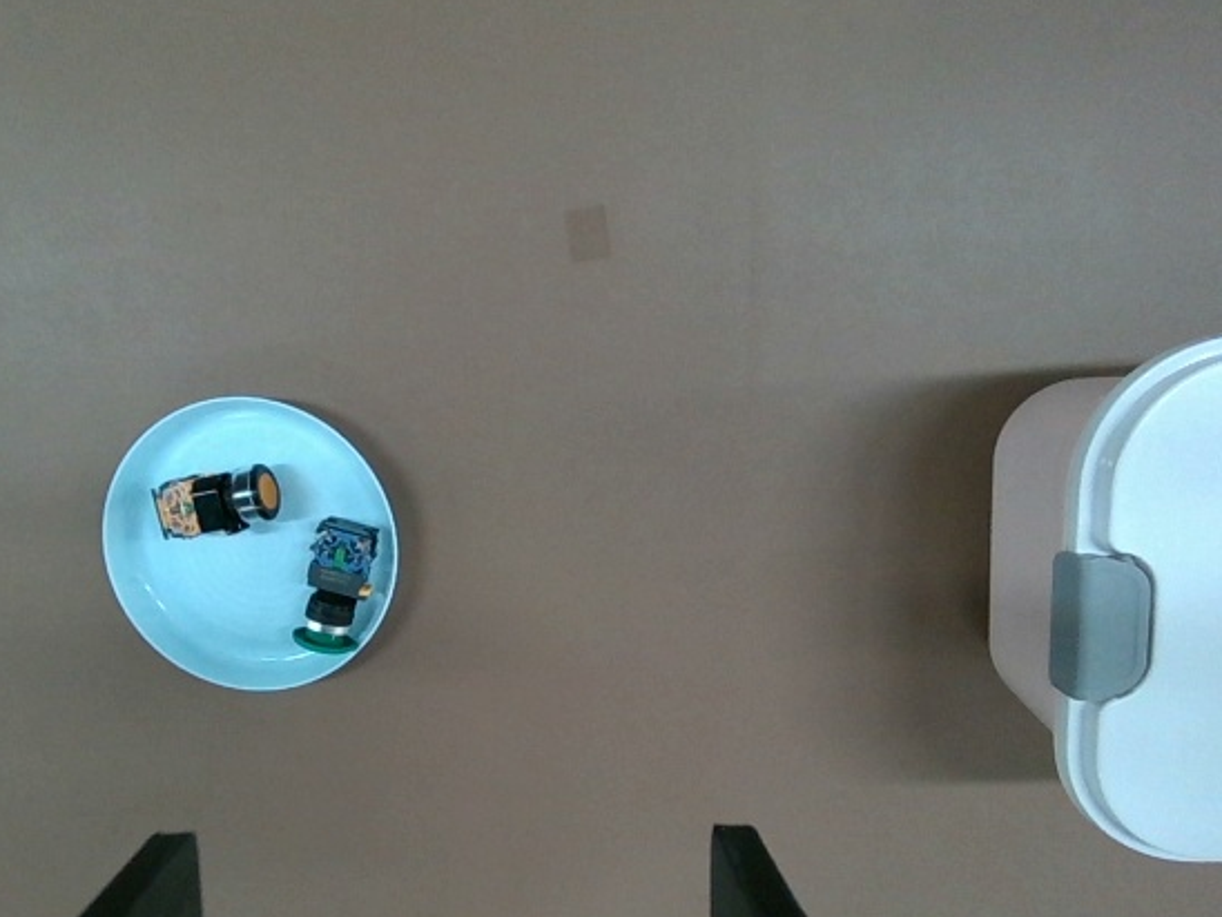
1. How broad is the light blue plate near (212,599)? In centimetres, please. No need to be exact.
18 cm
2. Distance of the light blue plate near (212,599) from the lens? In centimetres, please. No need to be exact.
55 cm
